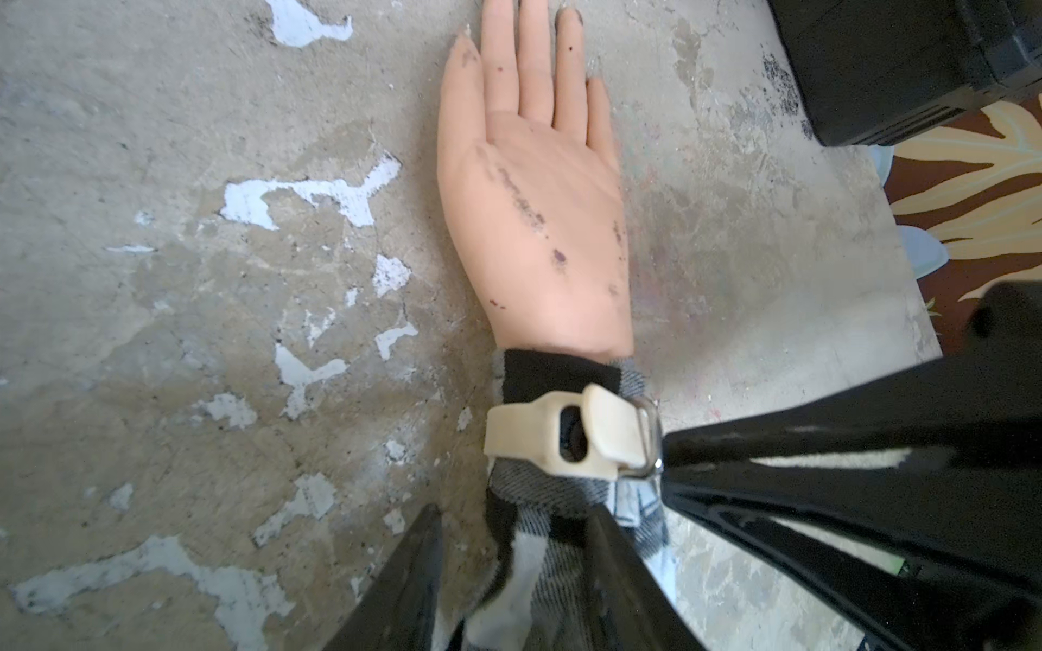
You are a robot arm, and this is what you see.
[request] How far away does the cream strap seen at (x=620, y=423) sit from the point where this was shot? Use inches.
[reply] Approximately 4.0 in
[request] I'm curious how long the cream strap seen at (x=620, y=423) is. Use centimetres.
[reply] Approximately 5.3 cm
